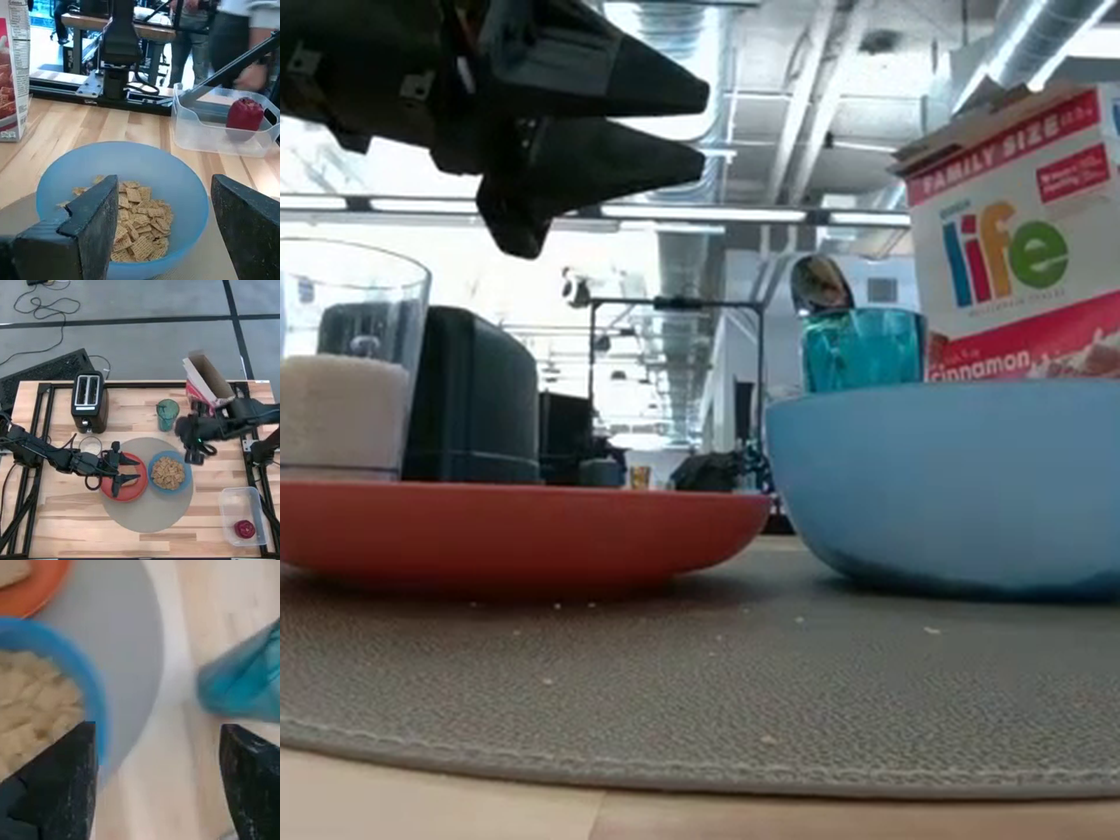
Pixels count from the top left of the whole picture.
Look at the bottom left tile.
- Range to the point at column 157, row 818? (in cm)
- 42.0 cm
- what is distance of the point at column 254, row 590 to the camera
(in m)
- 0.464 m
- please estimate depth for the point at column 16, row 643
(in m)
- 0.360 m
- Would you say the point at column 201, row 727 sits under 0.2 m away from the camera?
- Nope
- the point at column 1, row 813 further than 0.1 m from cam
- Nope
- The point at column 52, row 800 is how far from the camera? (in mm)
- 66 mm
